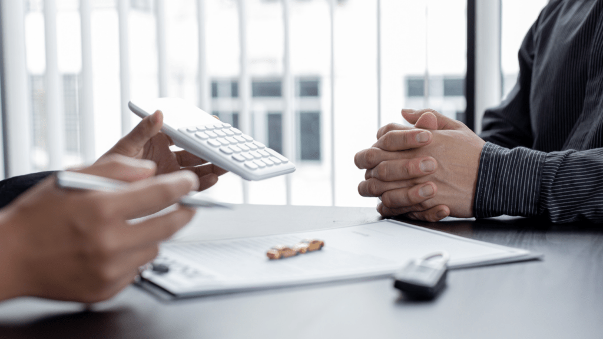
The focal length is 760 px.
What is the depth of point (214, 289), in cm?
53.4
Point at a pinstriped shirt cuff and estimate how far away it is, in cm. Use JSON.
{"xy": [508, 182], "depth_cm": 77.4}
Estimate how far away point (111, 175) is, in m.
0.513
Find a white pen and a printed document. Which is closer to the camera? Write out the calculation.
White pen: pixel (121, 185), depth ≈ 50.1 cm
Printed document: pixel (313, 265), depth ≈ 58.5 cm
Depths: 50.1 < 58.5
Answer: white pen
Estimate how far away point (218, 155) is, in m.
0.714
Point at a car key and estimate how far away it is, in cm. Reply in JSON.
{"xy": [423, 276], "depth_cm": 53.9}
